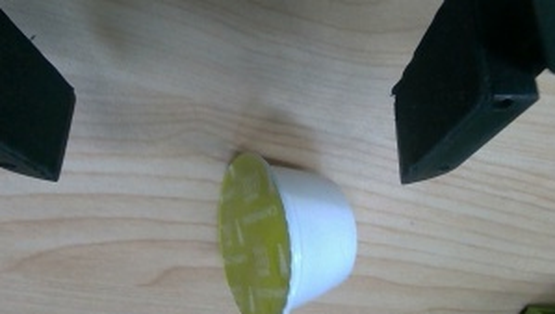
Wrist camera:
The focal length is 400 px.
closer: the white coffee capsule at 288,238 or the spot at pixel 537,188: white coffee capsule at 288,238
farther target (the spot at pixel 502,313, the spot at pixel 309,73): spot at pixel 502,313
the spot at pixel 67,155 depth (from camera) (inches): 5.1
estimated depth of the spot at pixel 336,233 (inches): 4.5
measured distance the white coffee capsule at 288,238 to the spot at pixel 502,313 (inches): 6.4
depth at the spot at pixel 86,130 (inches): 5.0
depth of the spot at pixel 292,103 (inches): 5.1
